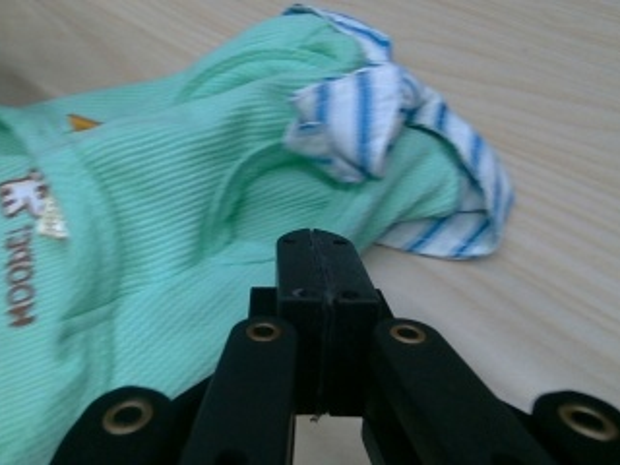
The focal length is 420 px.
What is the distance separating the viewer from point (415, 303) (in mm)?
152

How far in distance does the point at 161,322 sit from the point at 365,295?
0.070m

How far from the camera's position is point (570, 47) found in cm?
22.1

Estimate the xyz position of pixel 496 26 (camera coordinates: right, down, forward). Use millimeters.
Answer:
(97, -108, 230)

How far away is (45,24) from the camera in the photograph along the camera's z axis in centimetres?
23.7

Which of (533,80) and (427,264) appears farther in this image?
(533,80)

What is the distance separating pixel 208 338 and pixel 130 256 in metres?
0.035

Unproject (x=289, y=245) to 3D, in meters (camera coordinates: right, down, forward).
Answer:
(-0.005, 0.003, 0.094)

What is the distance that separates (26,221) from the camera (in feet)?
0.519

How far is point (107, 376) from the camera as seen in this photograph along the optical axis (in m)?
0.110

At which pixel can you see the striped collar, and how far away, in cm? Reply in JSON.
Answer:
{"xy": [382, 117], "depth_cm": 13.2}

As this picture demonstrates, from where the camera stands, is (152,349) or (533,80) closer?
(152,349)

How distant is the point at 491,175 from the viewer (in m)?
0.163

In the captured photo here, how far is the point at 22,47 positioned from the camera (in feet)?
0.741

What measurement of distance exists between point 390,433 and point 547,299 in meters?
0.113

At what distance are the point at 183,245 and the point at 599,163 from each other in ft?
0.558

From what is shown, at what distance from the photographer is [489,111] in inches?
7.83

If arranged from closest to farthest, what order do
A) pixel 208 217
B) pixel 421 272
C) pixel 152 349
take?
pixel 152 349
pixel 208 217
pixel 421 272
